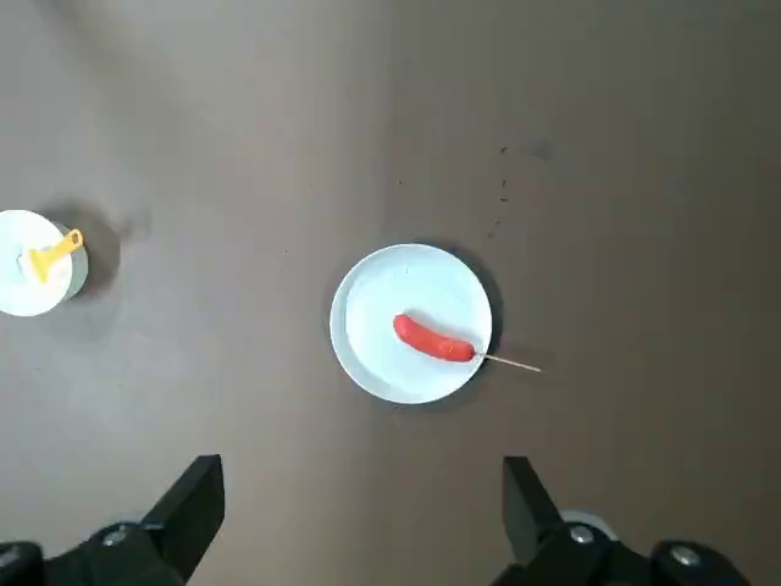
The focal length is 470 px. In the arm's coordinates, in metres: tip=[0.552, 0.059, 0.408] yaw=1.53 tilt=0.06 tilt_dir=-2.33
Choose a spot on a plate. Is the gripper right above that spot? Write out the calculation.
Plate: pixel (378, 293)
Spot straight below the gripper: (401, 317)
Gap right in the image ~ -0.025 m
Gap up in the image ~ 0.026 m
Image right, in the arm's axes = (cos(yaw), sin(yaw)) = (cos(1.53), sin(1.53)) = (0.041, 0.999)
Image up, in the arm's axes = (-sin(yaw), cos(yaw)) = (-0.999, 0.041)
Move = gap right * image right + gap up * image up = -0.025 * (0.041, 0.999) + 0.026 * (-0.999, 0.041) = (-0.027, -0.024) m
New position = tip + move = (0.552, 0.059) + (-0.027, -0.024) = (0.525, 0.035) m
Length of the move = sqrt((-0.027)**2 + (-0.024)**2) = 0.036 m
Lined up (within 0.02 m)? 0.036 >= 0.02, so no
